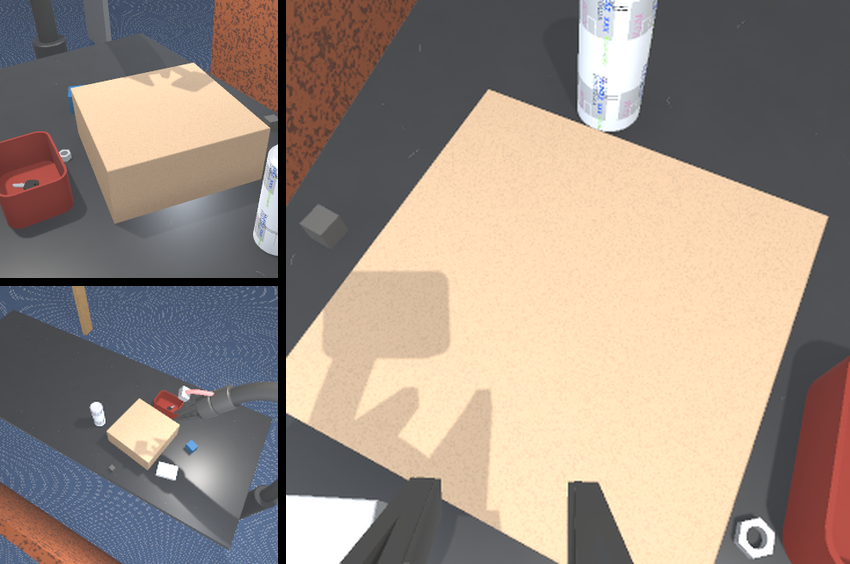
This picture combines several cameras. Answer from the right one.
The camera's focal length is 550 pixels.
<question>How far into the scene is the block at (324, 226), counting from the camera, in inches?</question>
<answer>I'd estimate 15.6 inches.</answer>
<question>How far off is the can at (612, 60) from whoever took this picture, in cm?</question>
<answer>I'd say 39.3 centimeters.</answer>
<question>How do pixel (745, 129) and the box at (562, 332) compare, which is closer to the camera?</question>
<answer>The box at (562, 332).</answer>
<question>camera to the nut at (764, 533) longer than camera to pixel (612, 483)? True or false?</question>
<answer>true</answer>
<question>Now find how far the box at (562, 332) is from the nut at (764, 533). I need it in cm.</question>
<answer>Around 17.1 centimeters.</answer>
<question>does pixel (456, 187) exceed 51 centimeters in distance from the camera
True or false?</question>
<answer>false</answer>
